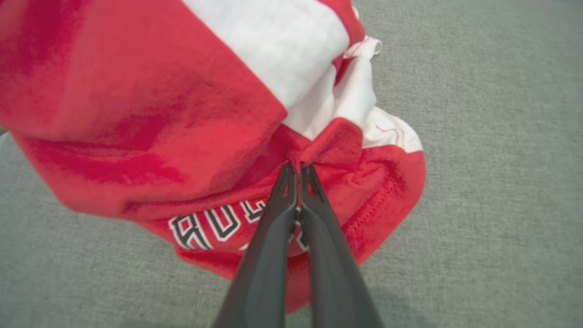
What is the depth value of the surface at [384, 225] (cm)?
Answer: 10.5 centimetres
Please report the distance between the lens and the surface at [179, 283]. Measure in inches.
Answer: 4.1 inches
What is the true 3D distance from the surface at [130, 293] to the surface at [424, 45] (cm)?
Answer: 22.3 centimetres
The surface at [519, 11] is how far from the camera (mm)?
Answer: 162 millimetres
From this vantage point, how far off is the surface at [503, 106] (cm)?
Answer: 12.5 centimetres
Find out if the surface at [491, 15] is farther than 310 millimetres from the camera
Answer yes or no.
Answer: no
